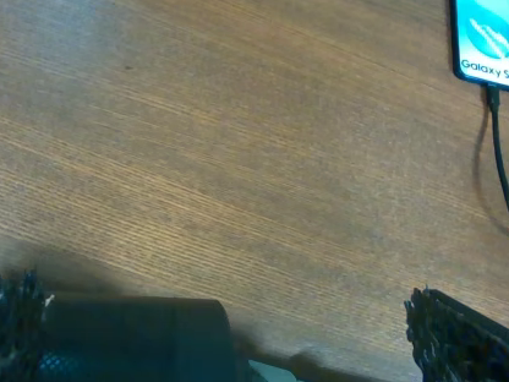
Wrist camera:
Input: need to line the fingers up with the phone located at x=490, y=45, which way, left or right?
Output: right
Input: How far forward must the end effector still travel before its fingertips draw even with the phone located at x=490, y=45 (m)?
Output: 0.321
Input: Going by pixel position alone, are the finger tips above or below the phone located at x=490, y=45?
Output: below
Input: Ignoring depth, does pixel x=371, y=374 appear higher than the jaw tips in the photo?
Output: no
